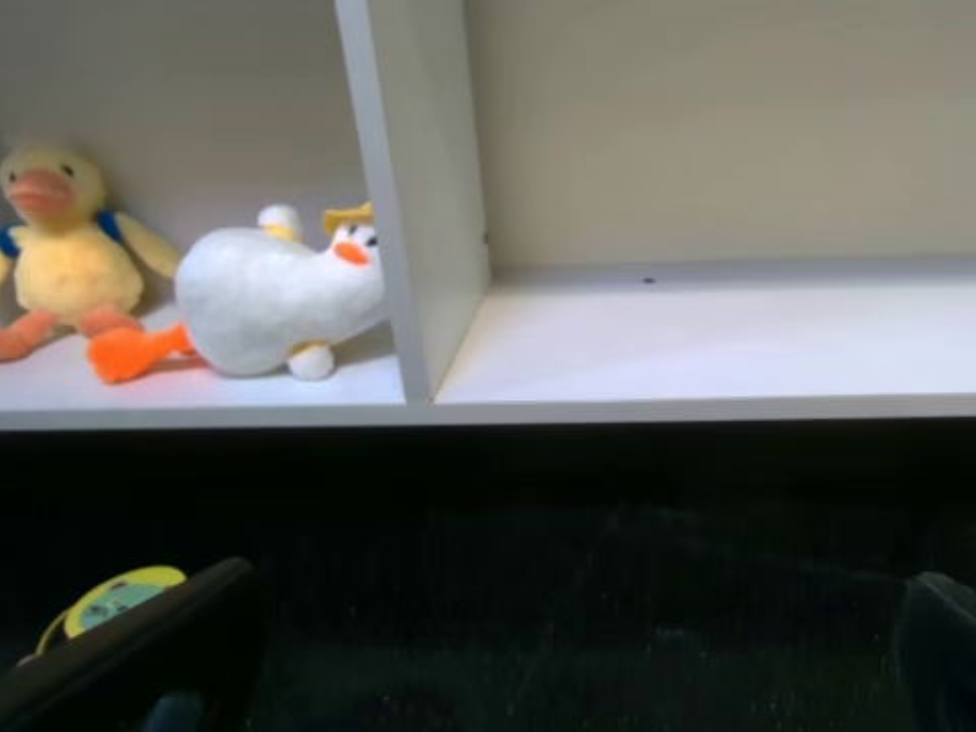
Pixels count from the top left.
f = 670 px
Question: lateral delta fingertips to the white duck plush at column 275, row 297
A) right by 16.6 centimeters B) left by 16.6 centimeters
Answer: B

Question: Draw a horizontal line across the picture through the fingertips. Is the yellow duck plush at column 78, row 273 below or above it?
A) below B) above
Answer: B

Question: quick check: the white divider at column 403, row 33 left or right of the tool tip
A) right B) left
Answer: B

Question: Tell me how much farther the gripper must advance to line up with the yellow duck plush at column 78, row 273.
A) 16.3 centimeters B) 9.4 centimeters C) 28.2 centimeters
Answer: C

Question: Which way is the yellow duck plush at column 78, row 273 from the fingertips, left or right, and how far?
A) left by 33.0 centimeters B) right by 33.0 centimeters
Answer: A

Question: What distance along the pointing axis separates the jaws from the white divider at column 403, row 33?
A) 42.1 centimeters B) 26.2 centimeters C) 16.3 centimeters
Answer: B

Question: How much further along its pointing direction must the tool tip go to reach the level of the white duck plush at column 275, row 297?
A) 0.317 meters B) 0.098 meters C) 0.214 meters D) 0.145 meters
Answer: C

